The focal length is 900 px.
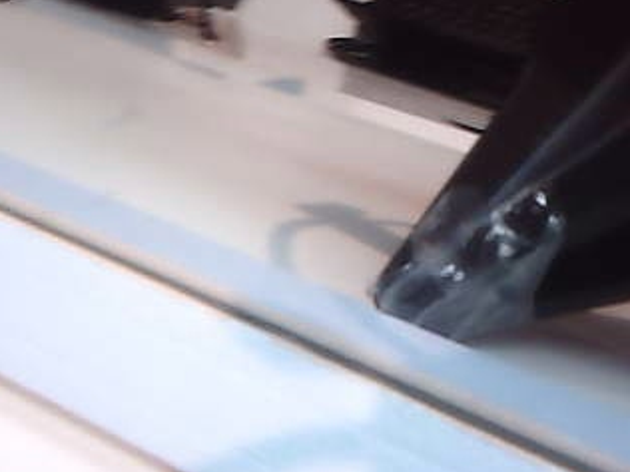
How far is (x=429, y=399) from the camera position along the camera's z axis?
0.330 ft

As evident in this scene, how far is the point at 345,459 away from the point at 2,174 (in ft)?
0.195

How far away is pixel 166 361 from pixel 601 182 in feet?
0.174

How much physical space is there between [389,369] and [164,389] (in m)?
0.026

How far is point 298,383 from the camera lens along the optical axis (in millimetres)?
103

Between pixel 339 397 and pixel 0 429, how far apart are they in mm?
42

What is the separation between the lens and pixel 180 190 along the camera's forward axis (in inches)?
4.62

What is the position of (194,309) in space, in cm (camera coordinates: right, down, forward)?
(-1.4, 0.9, 10.9)

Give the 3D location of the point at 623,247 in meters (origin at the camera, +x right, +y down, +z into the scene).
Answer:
(0.031, 0.001, 0.091)

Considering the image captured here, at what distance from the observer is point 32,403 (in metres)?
0.112

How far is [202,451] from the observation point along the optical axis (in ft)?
0.340

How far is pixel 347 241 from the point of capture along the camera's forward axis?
11.3 cm

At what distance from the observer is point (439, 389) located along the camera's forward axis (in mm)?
101

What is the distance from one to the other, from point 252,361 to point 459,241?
0.027 meters

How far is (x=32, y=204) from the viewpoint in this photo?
118 mm

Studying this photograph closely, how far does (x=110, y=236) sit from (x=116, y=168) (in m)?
0.010

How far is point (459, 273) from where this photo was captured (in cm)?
10.1

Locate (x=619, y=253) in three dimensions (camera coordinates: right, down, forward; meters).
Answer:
(0.031, 0.002, 0.092)
